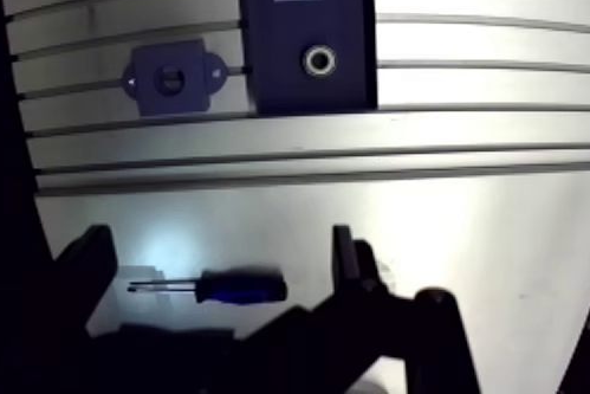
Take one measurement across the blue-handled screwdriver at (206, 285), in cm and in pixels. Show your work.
Actual span ≈ 3.9 cm
Opposite edges: (206, 270), (206, 301)
Span in the image = 301 - 270 = 31 px
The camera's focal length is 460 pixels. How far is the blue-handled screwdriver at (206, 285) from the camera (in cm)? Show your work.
Depth = focal length × actual span / span in the image = 460 × 3.9 / 31 = 57.9 cm
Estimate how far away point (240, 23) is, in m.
0.456
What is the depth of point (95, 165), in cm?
51.8
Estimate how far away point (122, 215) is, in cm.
52.3
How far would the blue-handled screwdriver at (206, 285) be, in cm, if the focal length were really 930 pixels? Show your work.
Depth = focal length × actual span / span in the image = 930 × 3.9 / 31 = 117.0 cm
